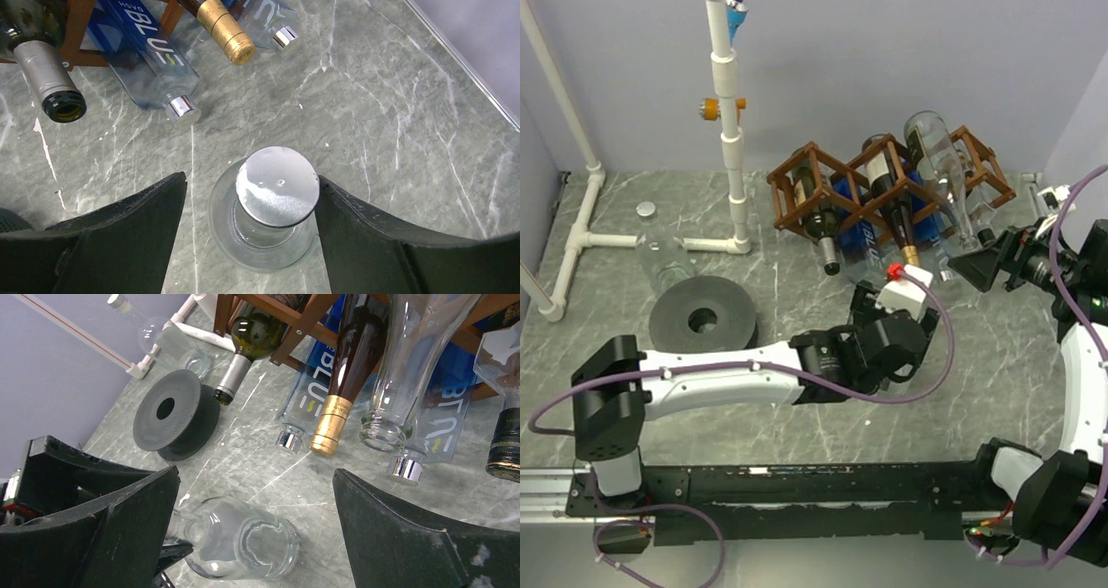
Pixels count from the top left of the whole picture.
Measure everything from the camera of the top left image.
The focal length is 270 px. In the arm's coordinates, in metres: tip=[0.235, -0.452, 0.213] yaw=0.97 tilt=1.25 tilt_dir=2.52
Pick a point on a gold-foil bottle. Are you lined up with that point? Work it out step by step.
Gold-foil bottle: at (224, 27)
Going straight down, the gripper lands at: (248, 179)
Offset right in the image: about -0.025 m
Offset up in the image: about 0.159 m
Image right, in the arm's axes = (cos(yaw), sin(yaw)) = (cos(0.97), sin(0.97)) = (0.565, 0.825)
Image up, in the arm's axes = (-sin(yaw), cos(yaw)) = (-0.825, 0.565)
Move = offset right * image right + offset up * image up = -0.025 * (0.565, 0.825) + 0.159 * (-0.825, 0.565) = (-0.145, 0.069) m
New position = tip + move = (0.235, -0.452) + (-0.145, 0.069) = (0.090, -0.383) m
Length of the move = sqrt((-0.145)^2 + 0.069^2) = 0.161 m
Lined up (within 0.02 m)? 0.161 >= 0.02, so no
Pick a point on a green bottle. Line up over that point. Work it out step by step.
Green bottle: at (49, 79)
Going straight down, the gripper lands at: (248, 179)
Offset right in the image: about -0.156 m
Offset up in the image: about 0.085 m
Image right, in the arm's axes = (cos(yaw), sin(yaw)) = (cos(0.97), sin(0.97)) = (0.565, 0.825)
Image up, in the arm's axes = (-sin(yaw), cos(yaw)) = (-0.825, 0.565)
Move = offset right * image right + offset up * image up = -0.156 * (0.565, 0.825) + 0.085 * (-0.825, 0.565) = (-0.158, -0.081) m
New position = tip + move = (0.235, -0.452) + (-0.158, -0.081) = (0.077, -0.533) m
Length of the move = sqrt((-0.158)^2 + (-0.081)^2) = 0.178 m
Lined up already (within 0.02 m)? 0.178 >= 0.02, so no
